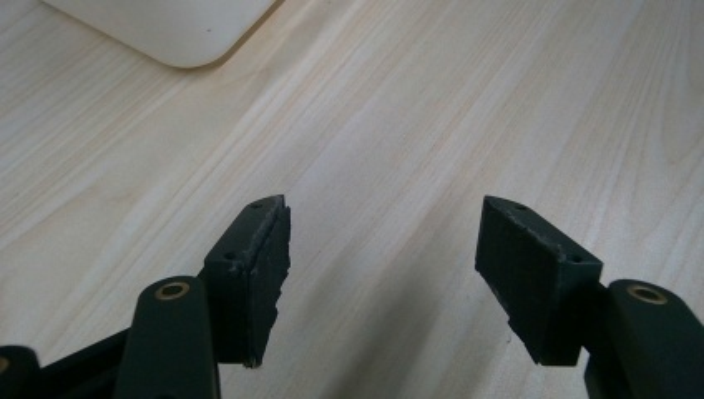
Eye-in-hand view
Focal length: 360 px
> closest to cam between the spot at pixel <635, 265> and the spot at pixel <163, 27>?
The spot at pixel <635, 265>.
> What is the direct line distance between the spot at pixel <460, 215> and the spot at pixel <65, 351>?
148 millimeters.
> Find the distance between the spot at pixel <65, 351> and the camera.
122 millimeters.
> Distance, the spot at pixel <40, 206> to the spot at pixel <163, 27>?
89 millimeters.
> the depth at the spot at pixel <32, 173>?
151 millimeters.
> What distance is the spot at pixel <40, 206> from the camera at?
144 millimeters.
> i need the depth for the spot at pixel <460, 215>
139 millimeters.
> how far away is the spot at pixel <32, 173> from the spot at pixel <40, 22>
93 millimeters.
